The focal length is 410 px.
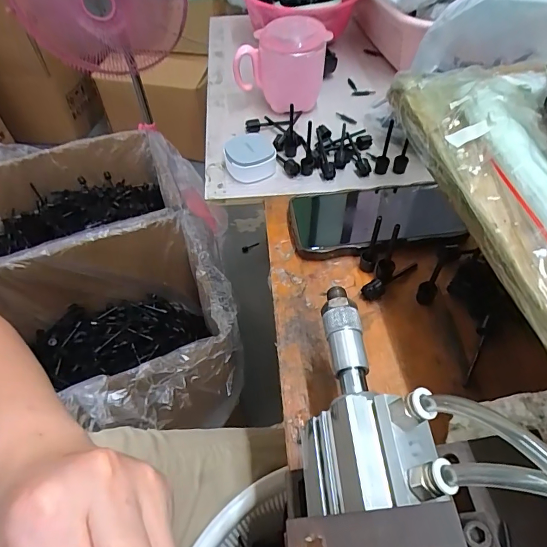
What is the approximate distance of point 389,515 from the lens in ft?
0.546

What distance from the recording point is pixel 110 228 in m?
0.772

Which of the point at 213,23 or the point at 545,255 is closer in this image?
the point at 545,255

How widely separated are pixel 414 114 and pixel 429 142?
0.120 feet

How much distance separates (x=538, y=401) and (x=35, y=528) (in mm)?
262

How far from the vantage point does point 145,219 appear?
78.7 centimetres

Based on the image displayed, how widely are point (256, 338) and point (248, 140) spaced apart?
3.256 ft

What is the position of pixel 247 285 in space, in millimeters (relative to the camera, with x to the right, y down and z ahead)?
(-85, 38, 1340)

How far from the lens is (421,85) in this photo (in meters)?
0.304

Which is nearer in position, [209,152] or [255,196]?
[255,196]

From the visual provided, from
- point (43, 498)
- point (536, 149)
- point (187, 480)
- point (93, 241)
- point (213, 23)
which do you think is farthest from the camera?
point (93, 241)

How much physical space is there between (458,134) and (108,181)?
943 millimetres

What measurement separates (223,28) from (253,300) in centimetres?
84.2

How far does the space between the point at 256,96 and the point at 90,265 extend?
1.543 feet

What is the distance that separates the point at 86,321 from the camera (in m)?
0.855

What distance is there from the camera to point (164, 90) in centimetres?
138.8

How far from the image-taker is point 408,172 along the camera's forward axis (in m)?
0.463

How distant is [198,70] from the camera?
4.835 ft

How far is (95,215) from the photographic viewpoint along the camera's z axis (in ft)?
3.071

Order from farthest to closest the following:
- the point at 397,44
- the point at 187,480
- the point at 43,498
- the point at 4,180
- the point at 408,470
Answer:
the point at 4,180 → the point at 397,44 → the point at 187,480 → the point at 408,470 → the point at 43,498

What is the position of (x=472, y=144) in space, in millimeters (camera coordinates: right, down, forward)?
(123, -80, 253)

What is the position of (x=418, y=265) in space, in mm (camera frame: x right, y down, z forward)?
(132, -8, 374)
